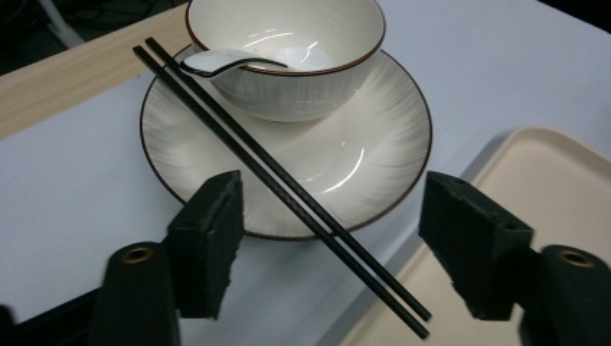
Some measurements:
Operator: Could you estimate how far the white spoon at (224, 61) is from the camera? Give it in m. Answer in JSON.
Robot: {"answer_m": 0.13}
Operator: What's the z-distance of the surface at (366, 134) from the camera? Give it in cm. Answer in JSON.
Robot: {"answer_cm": 22}
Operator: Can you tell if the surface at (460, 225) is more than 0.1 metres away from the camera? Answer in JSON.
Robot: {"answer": false}
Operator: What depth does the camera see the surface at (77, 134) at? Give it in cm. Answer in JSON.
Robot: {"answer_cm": 21}
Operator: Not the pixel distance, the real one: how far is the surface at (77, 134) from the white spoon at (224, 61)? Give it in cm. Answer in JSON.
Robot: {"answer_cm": 15}
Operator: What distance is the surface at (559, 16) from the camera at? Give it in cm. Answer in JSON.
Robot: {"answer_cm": 34}
